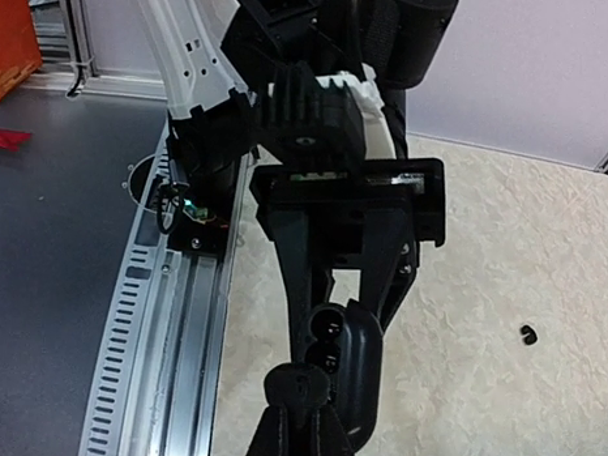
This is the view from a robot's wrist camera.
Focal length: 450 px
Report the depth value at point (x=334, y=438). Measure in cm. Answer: 7.9 centimetres
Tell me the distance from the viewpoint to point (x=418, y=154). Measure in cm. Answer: 67.3 centimetres
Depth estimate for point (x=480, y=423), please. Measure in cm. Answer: 45.1 centimetres
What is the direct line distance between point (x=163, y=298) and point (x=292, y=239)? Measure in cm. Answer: 31.3 centimetres
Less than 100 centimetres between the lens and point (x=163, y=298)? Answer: Yes
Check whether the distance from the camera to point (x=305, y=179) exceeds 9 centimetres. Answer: Yes
